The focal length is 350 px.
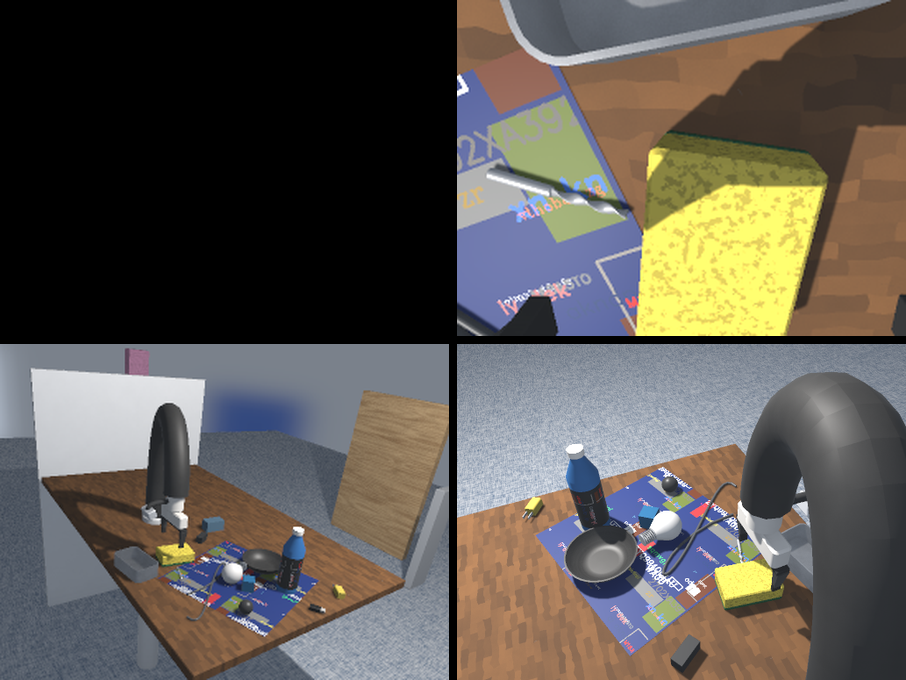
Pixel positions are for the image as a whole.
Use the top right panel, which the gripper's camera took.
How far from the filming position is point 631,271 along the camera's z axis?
0.19 meters

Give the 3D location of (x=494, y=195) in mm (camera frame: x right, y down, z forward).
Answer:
(-88, 14, 183)

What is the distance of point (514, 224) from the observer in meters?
0.19

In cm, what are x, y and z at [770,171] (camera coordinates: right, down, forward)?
(3.3, 0.2, 12.5)

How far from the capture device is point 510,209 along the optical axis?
184 mm

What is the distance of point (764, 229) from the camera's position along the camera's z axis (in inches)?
5.20

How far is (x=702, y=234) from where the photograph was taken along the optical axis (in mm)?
136

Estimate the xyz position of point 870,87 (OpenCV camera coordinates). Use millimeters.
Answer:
(81, -34, 145)

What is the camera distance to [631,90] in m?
0.16

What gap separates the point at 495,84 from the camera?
0.17 m

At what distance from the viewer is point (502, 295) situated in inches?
7.93

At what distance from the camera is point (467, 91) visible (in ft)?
0.56
